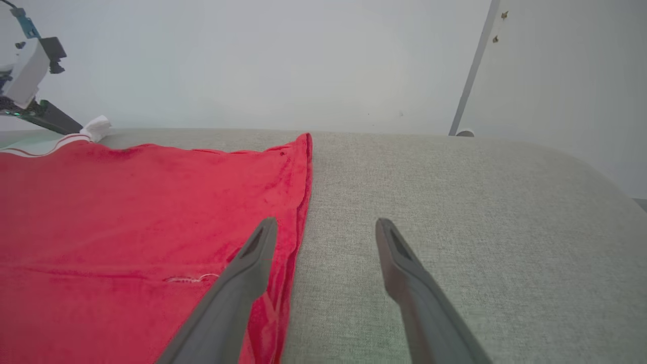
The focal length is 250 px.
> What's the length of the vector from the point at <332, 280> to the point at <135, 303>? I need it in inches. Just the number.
4.9
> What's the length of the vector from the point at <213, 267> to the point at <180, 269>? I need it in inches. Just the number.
0.9
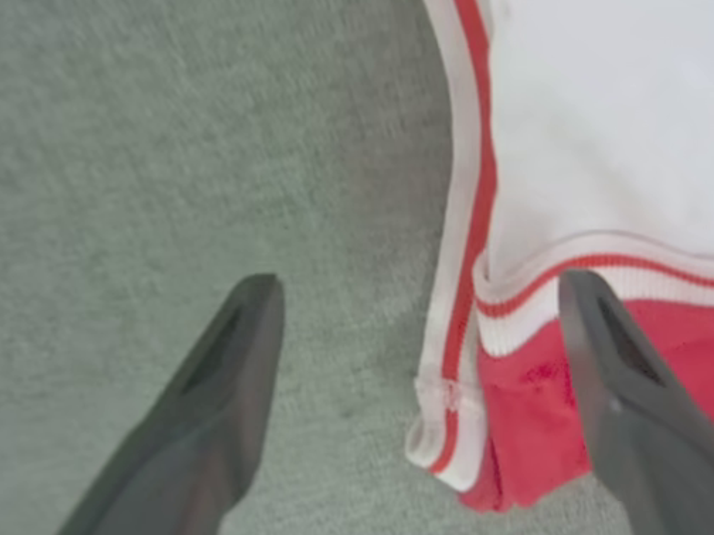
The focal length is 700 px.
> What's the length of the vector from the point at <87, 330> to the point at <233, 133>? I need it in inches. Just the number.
2.2
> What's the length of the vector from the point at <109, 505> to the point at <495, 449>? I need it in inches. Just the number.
4.2
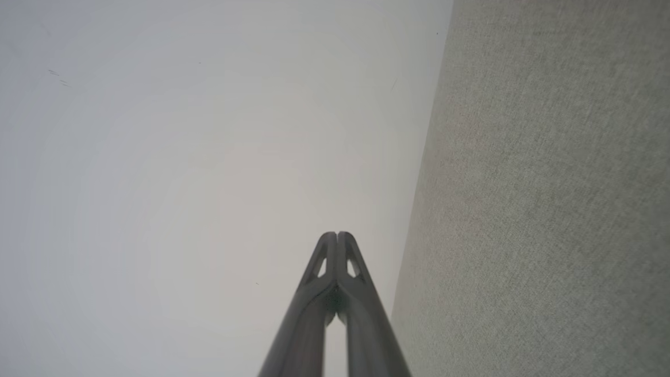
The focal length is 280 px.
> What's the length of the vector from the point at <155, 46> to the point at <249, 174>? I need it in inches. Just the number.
10.2
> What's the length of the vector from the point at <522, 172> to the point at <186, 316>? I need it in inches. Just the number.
30.3
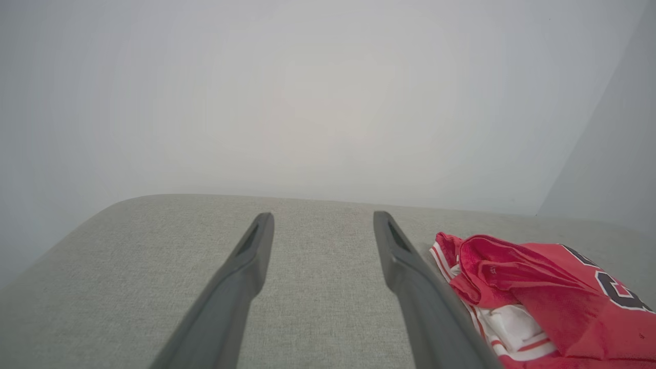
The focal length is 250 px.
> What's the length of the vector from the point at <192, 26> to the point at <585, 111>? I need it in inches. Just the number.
35.5
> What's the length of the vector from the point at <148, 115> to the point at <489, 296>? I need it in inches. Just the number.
25.1
